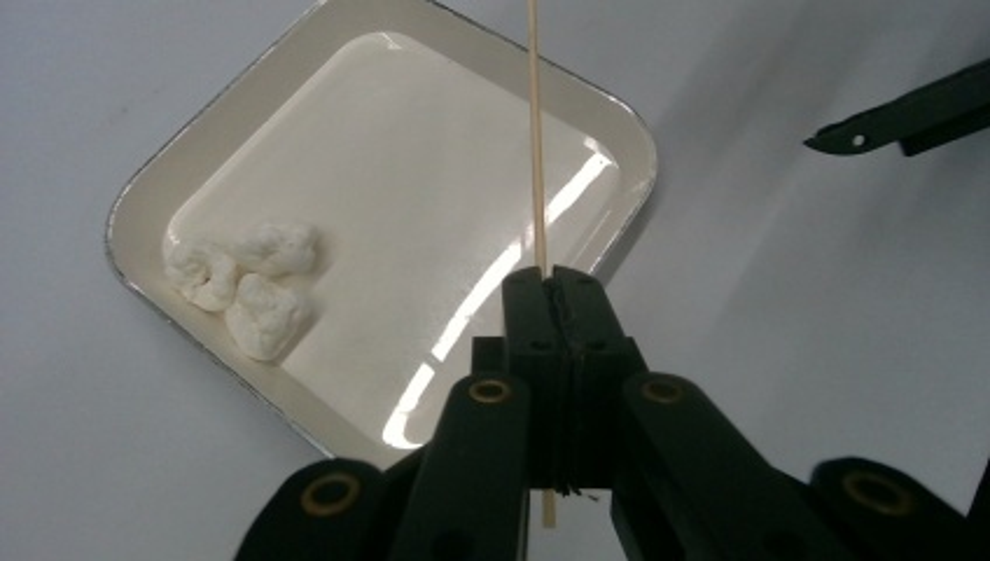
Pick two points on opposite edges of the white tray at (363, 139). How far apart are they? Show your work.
Real size ≈ 15.0 cm
Edge pixels: (230, 368), (506, 41)
Size in pixels = √((506 − 230)² + (368 − 41)²) = 428 px
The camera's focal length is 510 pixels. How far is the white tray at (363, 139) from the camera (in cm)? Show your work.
Depth = focal length × real size / size in pixels = 510 × 15.0 / 428 = 17.9 cm
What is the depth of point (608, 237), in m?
0.171
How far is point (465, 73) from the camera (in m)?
0.207
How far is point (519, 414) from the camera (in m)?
0.067
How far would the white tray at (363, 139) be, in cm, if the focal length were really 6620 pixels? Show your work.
Depth = focal length × real size / size in pixels = 6620 × 15.0 / 428 = 232.0 cm
